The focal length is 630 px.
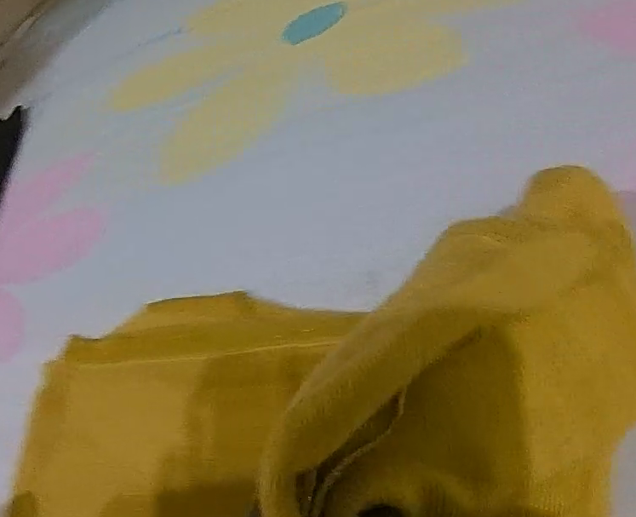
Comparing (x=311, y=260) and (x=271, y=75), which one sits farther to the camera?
(x=271, y=75)

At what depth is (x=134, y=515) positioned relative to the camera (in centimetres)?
25.2

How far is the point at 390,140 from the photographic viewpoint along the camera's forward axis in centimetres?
32.7

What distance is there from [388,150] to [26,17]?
28.70 inches

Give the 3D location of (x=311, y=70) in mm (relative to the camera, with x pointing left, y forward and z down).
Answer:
(4, 400, -122)

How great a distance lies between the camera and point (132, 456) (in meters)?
0.27

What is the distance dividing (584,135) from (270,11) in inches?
11.55

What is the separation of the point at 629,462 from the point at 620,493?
0.43 inches

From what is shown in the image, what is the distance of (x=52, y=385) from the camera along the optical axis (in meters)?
0.33

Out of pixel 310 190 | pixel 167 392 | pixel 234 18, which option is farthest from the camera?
pixel 234 18

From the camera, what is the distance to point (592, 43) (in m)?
0.30

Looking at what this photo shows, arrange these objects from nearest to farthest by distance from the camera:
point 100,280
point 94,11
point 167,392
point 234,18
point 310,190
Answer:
point 167,392 < point 310,190 < point 100,280 < point 234,18 < point 94,11

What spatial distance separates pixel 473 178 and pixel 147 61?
356mm

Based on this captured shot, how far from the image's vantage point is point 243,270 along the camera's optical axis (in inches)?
12.77

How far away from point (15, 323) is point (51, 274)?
42 mm

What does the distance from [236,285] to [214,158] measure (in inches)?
4.30

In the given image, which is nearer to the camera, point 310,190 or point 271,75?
point 310,190

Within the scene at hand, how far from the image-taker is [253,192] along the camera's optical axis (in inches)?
14.03

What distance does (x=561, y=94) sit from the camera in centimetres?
28.9

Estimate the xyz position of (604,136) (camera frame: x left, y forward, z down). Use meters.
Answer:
(-0.128, 0.262, -0.058)

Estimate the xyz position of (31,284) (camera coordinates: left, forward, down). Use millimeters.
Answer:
(203, 419, 13)

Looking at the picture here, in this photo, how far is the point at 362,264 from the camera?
0.29 m

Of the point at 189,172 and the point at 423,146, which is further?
the point at 189,172
